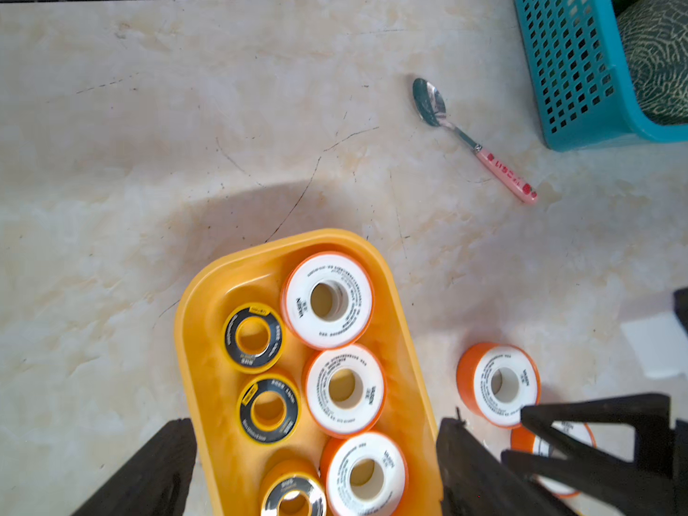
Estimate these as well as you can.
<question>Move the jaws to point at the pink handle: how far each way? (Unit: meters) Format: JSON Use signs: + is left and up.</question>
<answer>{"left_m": -0.214, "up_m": 0.010}</answer>
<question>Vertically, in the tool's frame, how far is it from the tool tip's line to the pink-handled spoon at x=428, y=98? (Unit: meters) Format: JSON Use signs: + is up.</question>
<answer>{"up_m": 0.082}</answer>
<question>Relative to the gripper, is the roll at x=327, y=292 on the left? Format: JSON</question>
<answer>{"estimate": false}</answer>
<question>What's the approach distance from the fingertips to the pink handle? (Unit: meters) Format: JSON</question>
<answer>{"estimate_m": 0.267}</answer>
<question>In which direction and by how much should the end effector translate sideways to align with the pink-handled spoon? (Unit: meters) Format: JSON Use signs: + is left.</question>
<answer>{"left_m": -0.123}</answer>
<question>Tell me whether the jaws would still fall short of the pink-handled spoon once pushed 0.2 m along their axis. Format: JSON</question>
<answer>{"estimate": true}</answer>
